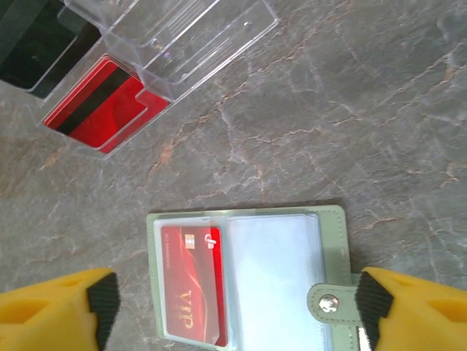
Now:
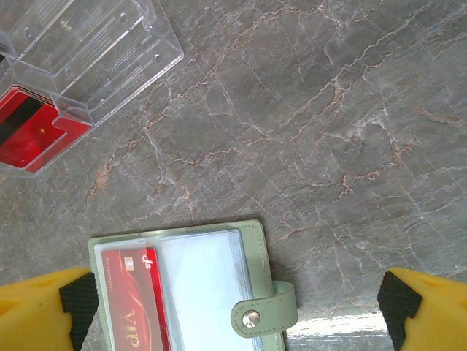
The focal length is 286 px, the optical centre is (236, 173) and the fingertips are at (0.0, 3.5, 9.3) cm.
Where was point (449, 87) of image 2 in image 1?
out of view
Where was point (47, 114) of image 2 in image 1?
[132, 87]
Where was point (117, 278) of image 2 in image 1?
[175, 255]
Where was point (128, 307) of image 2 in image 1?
[184, 286]
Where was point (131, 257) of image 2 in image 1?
[193, 234]
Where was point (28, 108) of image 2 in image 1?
[115, 80]
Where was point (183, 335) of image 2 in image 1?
[243, 321]
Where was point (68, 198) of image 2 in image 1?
[129, 172]
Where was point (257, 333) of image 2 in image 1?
[334, 320]
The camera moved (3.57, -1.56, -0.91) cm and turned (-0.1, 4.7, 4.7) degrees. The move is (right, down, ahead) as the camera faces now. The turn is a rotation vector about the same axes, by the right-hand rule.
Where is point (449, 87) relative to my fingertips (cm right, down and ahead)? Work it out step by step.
Same point in image 1: out of view, so can't triangulate
Depth: about 14.5 cm
Right of the camera: about 11.0 cm
Down from the camera: about -4.4 cm
From the fingertips = (right, down, depth) - fingertips = (11.0, -4.4, 14.5) - (0.0, 3.5, 9.3) = (11.0, -7.9, 5.2) cm
Is that point where the fingertips would close? no
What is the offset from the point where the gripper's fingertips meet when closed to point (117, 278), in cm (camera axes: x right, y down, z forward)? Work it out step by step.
Same point in image 1: (175, 255)
Lens distortion: small
With the camera's turn undone = (175, 255) rotated by (0.1, -4.7, -4.7) degrees = (157, 262)
Shift in x = 157 - 117 = 40 px
Pixels from centre = 157 - 236 = -79 px
Depth = (focal length * move right - pixels from centre * move ahead) / shift = (286 * 3.57 - (-79) * (-0.91)) / 40 = (1021.02 - 71.89) / 40 = 949.13 / 40 = 23.7 cm
Right of the camera: about -10.0 cm
Down from the camera: about 8.8 cm
From the fingertips = (right, down, depth) - fingertips = (-10.0, 8.8, 23.7) - (0.0, 3.5, 9.3) = (-10.0, 5.3, 14.4) cm
Is that point where the fingertips would close? no
